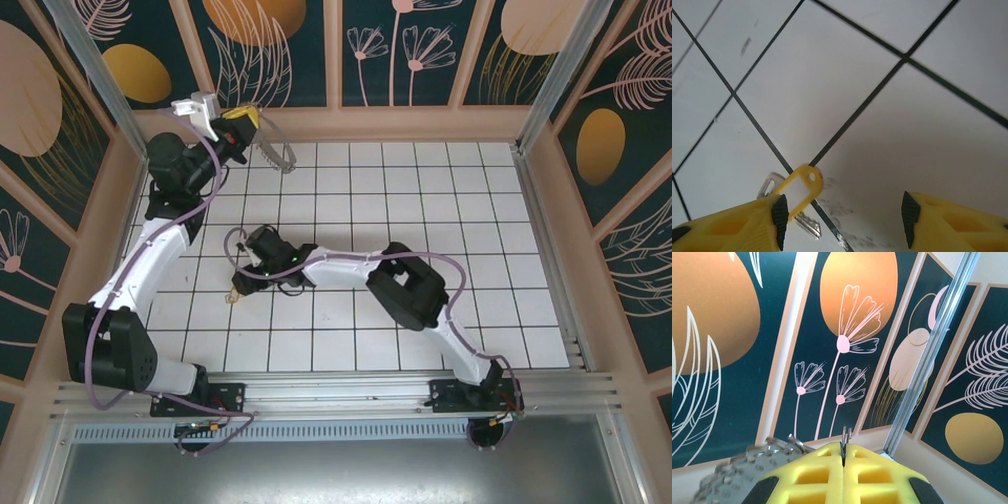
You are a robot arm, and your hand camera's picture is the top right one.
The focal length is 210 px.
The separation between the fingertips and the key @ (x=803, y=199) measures 5 centimetres.
